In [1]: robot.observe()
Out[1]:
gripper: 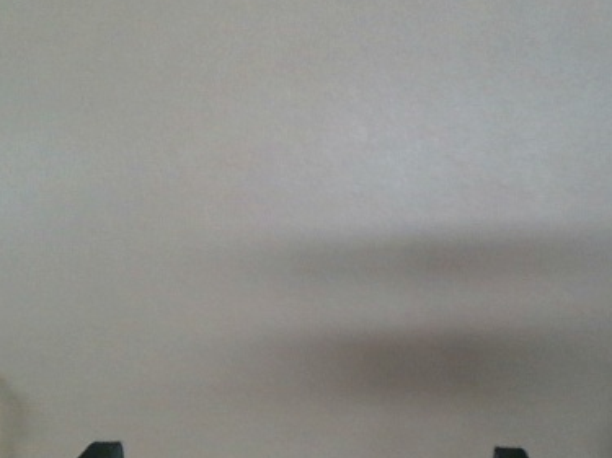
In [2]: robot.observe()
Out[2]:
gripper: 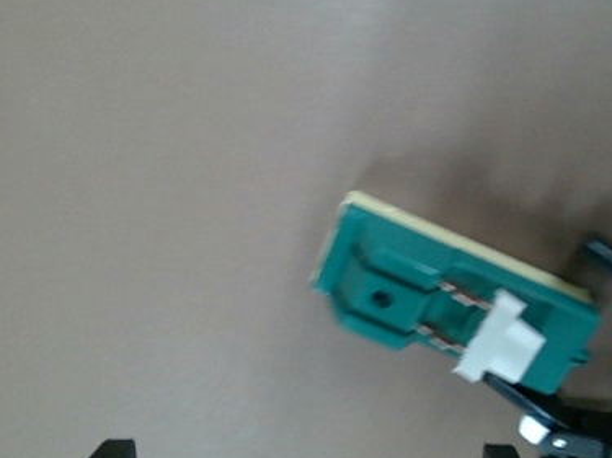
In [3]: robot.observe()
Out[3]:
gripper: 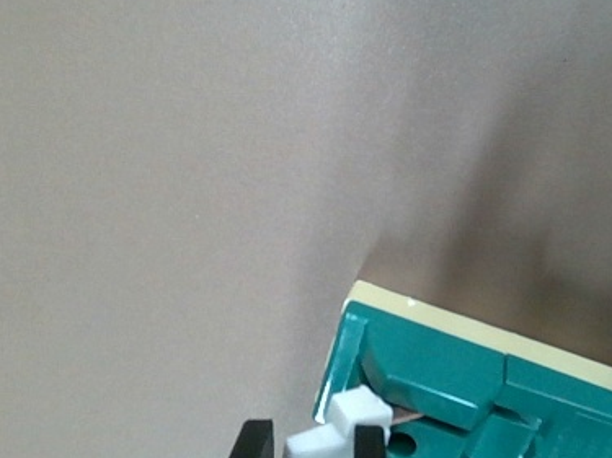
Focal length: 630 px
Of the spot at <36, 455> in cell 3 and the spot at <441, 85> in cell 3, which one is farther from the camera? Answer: the spot at <36, 455> in cell 3
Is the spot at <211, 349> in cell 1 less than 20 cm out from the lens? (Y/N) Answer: N
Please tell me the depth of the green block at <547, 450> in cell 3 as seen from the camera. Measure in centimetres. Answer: around 18.1 cm
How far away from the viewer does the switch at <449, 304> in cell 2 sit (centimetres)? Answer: around 26.3 cm
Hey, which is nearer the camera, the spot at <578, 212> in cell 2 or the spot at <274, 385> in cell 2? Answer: the spot at <578, 212> in cell 2
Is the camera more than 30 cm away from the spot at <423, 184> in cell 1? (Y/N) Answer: Y
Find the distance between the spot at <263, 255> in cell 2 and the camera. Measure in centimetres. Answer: around 31.1 cm
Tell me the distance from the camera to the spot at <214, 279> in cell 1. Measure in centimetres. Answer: around 47.3 cm
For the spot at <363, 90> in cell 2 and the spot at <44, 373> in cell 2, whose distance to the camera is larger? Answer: the spot at <44, 373> in cell 2
